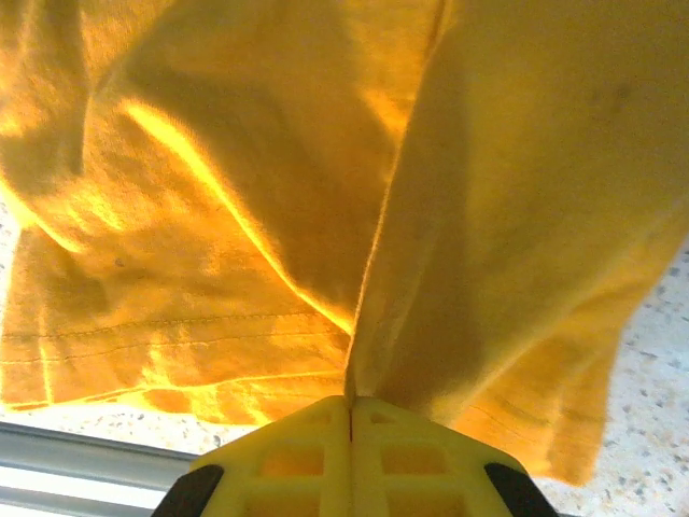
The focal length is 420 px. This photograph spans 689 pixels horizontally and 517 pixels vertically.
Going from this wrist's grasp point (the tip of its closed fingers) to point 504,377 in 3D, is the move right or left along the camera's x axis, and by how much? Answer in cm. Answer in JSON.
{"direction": "right", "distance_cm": 4.5}

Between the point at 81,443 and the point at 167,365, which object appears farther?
the point at 81,443

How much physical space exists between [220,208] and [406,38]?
7.0 centimetres

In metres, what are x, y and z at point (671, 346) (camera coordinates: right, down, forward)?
(0.102, 0.026, 0.130)

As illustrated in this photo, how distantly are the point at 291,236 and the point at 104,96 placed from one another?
0.203 feet

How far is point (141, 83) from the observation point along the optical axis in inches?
4.31

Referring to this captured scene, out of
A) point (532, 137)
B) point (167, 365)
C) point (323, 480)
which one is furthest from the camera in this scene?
point (167, 365)

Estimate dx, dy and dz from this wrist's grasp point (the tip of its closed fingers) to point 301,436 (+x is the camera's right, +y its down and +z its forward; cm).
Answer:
(-0.9, -0.5, -2.0)

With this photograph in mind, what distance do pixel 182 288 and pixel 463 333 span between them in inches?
3.35

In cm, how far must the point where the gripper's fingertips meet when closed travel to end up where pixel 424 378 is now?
2.7

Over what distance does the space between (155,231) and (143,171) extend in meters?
0.018

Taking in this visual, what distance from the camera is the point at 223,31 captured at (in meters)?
0.112

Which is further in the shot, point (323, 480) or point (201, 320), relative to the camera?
point (201, 320)

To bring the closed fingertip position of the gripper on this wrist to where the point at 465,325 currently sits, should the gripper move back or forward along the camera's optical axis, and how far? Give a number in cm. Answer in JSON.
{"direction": "forward", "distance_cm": 1.9}

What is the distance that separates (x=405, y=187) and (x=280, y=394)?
7.8cm

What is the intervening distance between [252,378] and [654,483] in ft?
0.461

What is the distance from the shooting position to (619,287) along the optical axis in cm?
11.8

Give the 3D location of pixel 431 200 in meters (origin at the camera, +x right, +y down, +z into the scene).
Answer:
(0.022, -0.016, 0.112)

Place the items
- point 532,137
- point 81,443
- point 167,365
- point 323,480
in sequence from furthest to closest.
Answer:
point 81,443
point 167,365
point 532,137
point 323,480

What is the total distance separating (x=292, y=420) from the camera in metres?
0.079

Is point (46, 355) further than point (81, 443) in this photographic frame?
No

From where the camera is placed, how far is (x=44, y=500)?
163mm

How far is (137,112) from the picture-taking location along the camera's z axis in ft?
0.358

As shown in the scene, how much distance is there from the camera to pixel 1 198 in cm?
13.5

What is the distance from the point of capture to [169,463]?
0.511ft

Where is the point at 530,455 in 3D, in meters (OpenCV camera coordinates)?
(0.056, 0.058, 0.126)

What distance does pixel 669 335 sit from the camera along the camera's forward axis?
5.09 inches
